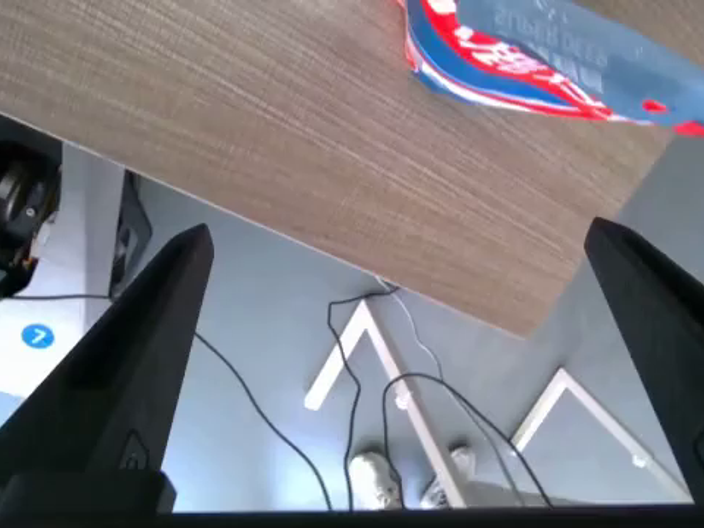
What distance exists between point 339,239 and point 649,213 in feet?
4.095

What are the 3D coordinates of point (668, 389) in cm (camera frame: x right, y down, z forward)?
(6.5, 2.6, 9.5)

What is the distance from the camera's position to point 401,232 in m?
0.309

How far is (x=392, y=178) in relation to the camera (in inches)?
11.66

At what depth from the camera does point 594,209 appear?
0.347 m

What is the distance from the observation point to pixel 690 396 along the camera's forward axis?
3.47 inches

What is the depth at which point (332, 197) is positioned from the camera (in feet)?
0.951

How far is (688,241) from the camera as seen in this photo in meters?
1.320

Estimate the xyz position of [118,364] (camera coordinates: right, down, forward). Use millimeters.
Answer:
(-41, 18, 84)

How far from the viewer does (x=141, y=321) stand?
0.308 ft

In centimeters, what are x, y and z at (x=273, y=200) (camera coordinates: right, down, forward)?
(-4.6, -3.8, 28.2)

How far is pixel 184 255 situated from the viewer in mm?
115

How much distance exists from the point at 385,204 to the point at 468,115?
0.077 meters

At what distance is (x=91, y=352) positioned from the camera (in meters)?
0.086

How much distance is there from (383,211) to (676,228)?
1329 mm

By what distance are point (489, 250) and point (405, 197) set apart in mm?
78
